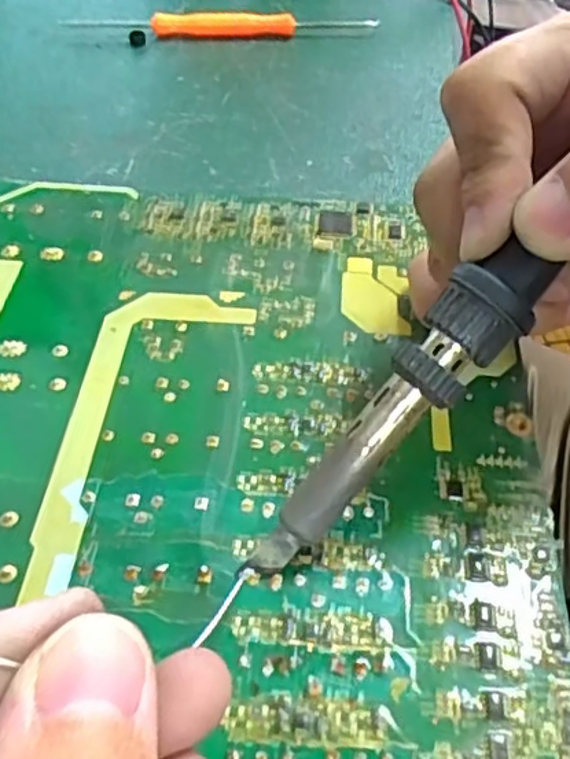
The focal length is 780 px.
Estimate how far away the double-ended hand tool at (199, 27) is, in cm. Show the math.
Opposite edges: (92, 32), (375, 19)
Actual span parallel to the image plane ≈ 16.0 cm
Span in pixels = sqrt((375 - 92)^2 + (32 - 19)^2) = 283 px
Distance = focal length * actual span / span in pixels = 780 * 16.0 / 283 = 44.1 cm
